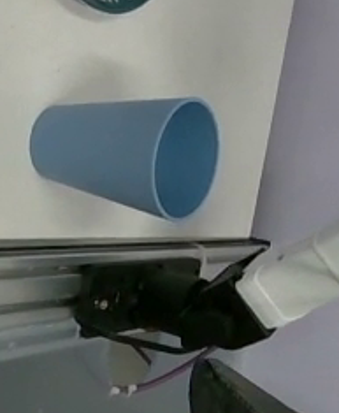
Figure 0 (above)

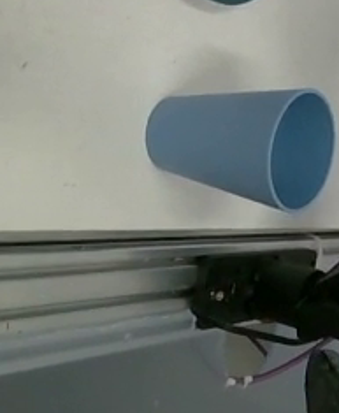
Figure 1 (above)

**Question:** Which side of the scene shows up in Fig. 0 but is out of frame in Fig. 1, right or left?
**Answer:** Right

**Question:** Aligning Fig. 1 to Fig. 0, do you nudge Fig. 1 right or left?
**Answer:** Left

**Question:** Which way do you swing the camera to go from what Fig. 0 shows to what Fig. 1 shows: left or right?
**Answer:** Left

